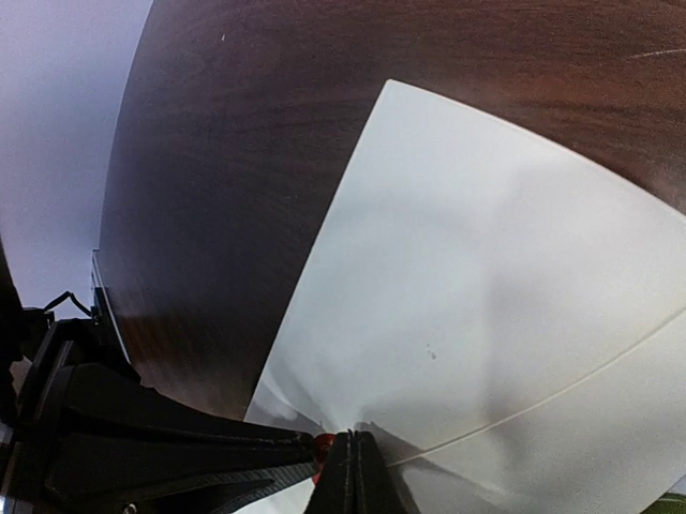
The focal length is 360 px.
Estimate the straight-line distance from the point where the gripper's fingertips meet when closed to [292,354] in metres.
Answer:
0.040

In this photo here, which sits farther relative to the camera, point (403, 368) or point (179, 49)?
point (179, 49)

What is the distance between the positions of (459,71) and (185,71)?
8.58 inches

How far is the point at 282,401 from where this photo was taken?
0.407ft

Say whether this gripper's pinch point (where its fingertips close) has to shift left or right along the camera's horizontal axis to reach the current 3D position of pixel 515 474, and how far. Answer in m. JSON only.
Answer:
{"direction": "right", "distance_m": 0.036}

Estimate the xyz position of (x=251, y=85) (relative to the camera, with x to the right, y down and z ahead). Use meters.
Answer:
(-0.044, -0.077, 0.148)

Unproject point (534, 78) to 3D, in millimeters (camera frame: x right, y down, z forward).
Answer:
(41, -39, 66)

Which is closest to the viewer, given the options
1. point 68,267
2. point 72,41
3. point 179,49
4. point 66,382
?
point 66,382

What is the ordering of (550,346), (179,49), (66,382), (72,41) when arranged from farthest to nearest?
(72,41), (179,49), (66,382), (550,346)

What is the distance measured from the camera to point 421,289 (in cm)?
8.6

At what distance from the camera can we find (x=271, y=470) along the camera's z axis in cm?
9.1

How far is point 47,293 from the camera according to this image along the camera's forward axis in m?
0.477

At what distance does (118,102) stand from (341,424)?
0.561m

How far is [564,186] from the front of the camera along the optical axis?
63mm

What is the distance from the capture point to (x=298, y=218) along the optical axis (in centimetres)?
12.0

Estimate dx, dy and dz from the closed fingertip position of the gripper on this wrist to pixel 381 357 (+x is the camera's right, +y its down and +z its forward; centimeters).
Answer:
(0.7, -2.7, 0.2)

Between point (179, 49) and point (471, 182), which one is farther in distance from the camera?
point (179, 49)

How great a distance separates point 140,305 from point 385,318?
0.832 feet

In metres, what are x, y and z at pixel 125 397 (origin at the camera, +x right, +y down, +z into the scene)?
(-0.068, 0.043, 0.090)

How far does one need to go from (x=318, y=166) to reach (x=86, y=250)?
0.578 meters

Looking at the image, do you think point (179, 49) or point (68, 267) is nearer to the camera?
point (179, 49)

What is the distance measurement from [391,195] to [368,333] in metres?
0.037

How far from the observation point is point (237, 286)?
14.7 cm

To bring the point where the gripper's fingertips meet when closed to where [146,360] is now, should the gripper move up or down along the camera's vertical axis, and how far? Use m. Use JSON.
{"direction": "down", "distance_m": 0.033}

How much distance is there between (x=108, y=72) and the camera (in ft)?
1.362

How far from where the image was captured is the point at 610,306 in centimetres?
5.6

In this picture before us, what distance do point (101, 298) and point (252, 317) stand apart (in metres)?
0.413
